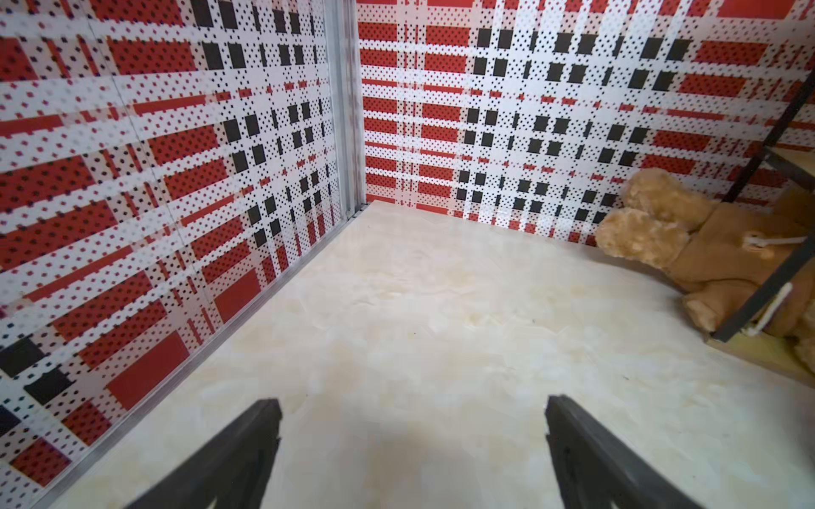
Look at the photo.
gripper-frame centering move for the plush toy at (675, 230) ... right 34 centimetres, then down 6 centimetres
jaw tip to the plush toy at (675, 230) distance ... 45 centimetres
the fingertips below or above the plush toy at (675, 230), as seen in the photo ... below
